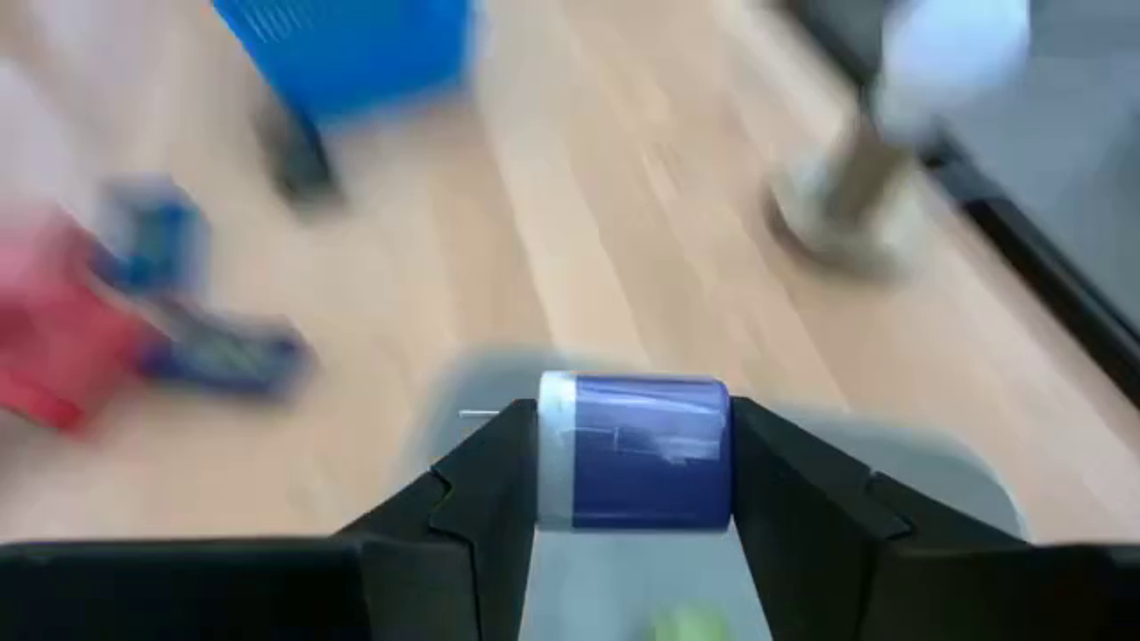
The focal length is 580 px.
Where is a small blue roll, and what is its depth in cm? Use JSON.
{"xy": [635, 437], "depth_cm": 9.5}
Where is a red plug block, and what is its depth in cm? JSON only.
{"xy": [77, 339], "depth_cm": 24.8}
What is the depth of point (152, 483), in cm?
24.7
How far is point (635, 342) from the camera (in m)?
0.31
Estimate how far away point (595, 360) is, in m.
0.30
